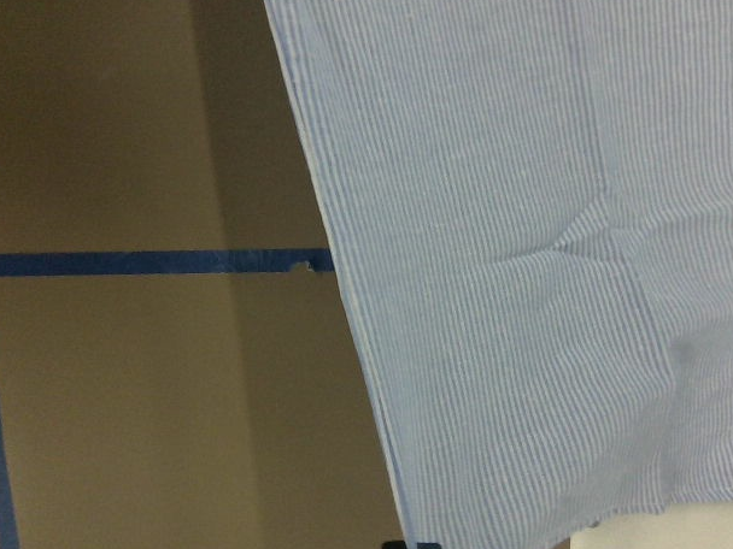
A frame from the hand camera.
Question: Give me the range from the camera to the surface at <192, 299>. Reply in plain English.
Answer: The camera is 245 mm from the surface at <192, 299>.

Question: Guess how far the surface at <174, 291> is from the lens. Reply in plain English.
Answer: Looks like 244 mm.

Question: What's the depth to the surface at <9, 146>? Reply in plain English.
Answer: Looks like 231 mm.

